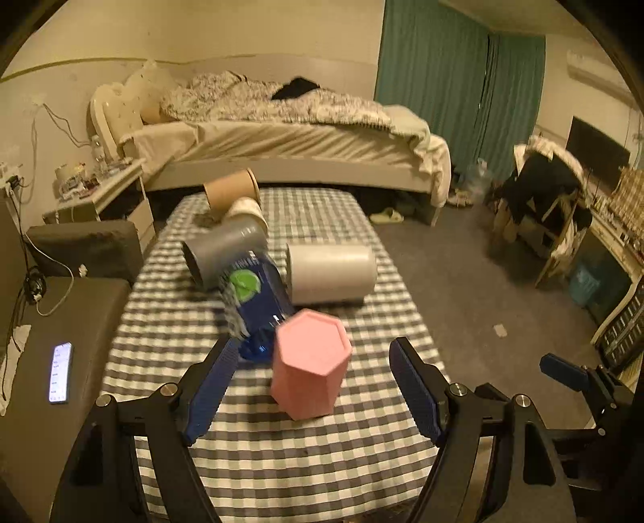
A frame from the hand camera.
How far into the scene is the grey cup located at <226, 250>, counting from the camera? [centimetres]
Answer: 28.4 cm
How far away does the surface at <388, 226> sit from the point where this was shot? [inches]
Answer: 58.3 in
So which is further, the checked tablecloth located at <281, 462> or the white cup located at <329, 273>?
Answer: The white cup
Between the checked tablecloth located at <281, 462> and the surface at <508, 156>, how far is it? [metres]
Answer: 3.416 m
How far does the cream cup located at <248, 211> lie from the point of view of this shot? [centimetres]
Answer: 32.9 cm
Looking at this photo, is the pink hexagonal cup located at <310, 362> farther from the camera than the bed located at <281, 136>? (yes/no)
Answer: No
